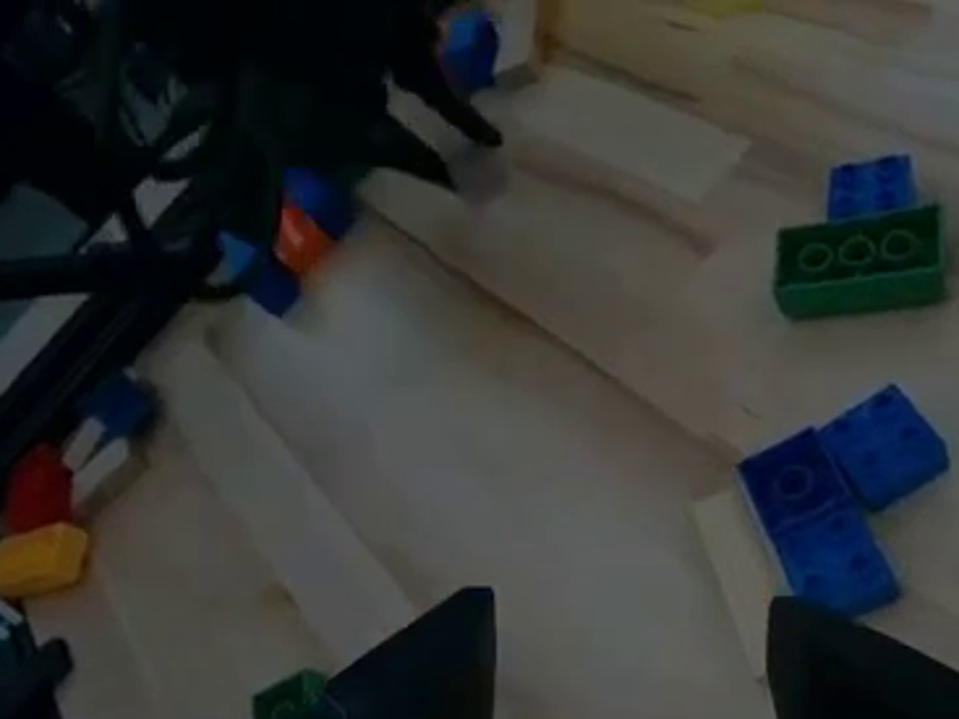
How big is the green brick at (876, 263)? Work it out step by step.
True size ~ 6.5 cm
Edges: (775, 280), (945, 252)
Size in the image = sqrt((945 - 775)**2 + (280 - 252)**2) = 172 px
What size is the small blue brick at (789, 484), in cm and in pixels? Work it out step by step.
True size ~ 3.0 cm
Edges: (753, 502), (831, 465)
Size in the image = sqrt((831 - 753)**2 + (502 - 465)**2) = 86 px
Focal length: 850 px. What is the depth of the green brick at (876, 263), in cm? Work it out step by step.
Distance from the camera = focal length * true size / size in the image = 850 * 6.5 / 172 = 32.1 cm
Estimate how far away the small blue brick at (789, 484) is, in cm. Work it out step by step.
Distance from the camera = focal length * true size / size in the image = 850 * 3.0 / 86 = 29.7 cm
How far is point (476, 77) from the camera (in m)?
0.528
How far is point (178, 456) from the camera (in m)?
0.522
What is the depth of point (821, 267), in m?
0.339
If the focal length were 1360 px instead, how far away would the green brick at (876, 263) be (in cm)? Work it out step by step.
Distance from the camera = focal length * true size / size in the image = 1360 * 6.5 / 172 = 51.4 cm
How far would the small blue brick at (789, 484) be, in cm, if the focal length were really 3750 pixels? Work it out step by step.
Distance from the camera = focal length * true size / size in the image = 3750 * 3.0 / 86 = 130.8 cm
